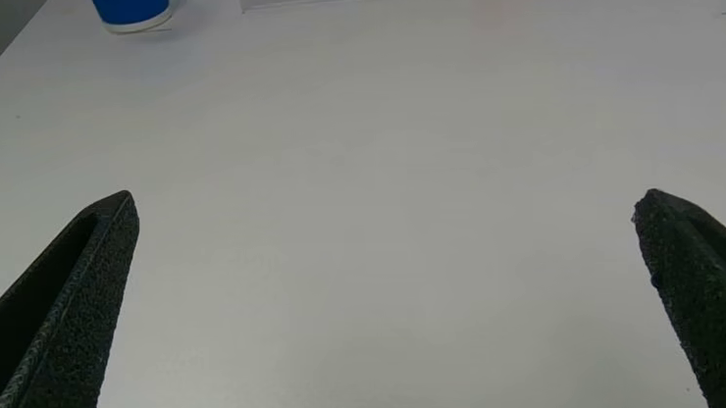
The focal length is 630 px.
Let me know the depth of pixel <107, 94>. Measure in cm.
It's roughly 45.2 cm from the lens.

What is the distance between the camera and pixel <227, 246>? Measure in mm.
Approximately 319 mm.

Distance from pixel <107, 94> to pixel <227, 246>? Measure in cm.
roughly 20.3 cm

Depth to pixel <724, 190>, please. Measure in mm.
319 mm.

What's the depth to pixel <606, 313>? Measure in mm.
The camera is 268 mm from pixel <606, 313>.

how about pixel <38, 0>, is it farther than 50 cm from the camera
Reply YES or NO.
YES

